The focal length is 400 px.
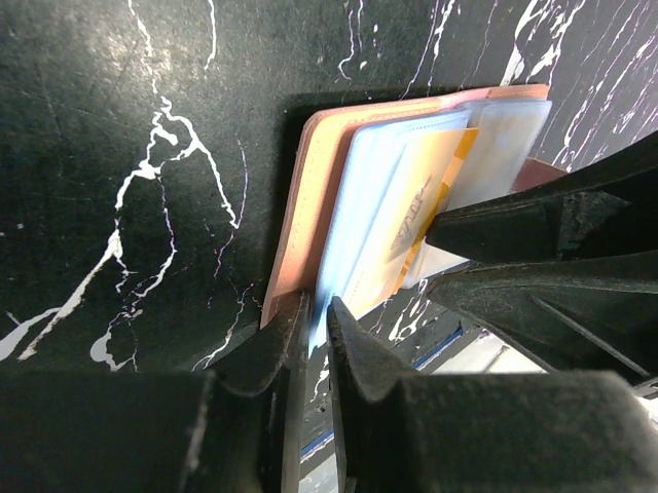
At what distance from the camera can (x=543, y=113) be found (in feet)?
0.616

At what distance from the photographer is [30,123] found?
66mm

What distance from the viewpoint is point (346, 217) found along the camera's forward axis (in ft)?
0.411

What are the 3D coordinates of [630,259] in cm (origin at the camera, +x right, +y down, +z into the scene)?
(10.1, 0.3, 13.0)

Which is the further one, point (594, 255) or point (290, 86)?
point (594, 255)

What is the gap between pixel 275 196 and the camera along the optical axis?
11.5 cm

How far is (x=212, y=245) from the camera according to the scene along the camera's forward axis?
0.361 feet

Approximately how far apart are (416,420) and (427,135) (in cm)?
11.4

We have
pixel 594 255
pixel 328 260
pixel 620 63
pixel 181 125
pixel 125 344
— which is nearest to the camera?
pixel 181 125

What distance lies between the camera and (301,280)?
0.138 m

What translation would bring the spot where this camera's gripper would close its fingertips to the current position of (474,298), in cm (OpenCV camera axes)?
(6.0, 0.0, 0.4)

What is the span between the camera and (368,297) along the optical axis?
177 mm

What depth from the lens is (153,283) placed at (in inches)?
4.07

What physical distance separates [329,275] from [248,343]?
0.051 metres

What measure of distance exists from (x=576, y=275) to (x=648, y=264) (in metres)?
0.020

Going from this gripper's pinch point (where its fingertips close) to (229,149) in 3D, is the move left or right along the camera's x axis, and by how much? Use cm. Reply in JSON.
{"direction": "left", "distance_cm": 2.0}

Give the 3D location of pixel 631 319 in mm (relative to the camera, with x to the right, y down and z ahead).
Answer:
(111, 25, 143)

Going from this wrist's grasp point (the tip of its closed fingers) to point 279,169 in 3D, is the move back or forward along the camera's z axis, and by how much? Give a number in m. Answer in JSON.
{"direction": "back", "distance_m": 0.039}

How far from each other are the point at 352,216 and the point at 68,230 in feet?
0.251

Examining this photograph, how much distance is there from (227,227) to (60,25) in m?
0.058

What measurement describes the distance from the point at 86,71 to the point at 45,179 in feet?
0.068

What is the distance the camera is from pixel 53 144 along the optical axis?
2.75 inches

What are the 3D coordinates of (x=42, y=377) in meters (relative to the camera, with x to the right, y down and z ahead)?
(-0.024, 0.011, 0.034)

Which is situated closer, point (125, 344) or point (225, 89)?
point (225, 89)

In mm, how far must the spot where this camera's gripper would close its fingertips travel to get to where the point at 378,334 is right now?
108

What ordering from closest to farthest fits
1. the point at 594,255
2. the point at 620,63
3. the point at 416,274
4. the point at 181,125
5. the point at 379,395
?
the point at 379,395, the point at 181,125, the point at 594,255, the point at 416,274, the point at 620,63
